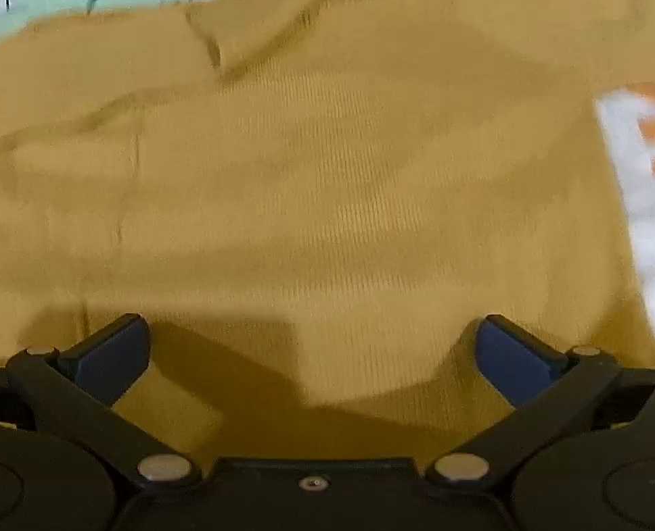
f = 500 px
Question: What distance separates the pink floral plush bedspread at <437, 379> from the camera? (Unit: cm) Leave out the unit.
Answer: not in frame

Question: I need the actual distance from point <509, 432> to the sweater at <310, 180>, not the on-screen one. (Unit: cm) Leave out the unit.
Answer: 13.0

Question: What depth does the camera see point <164, 234> at? (Unit: cm) Leave out the unit.
Answer: 17.2

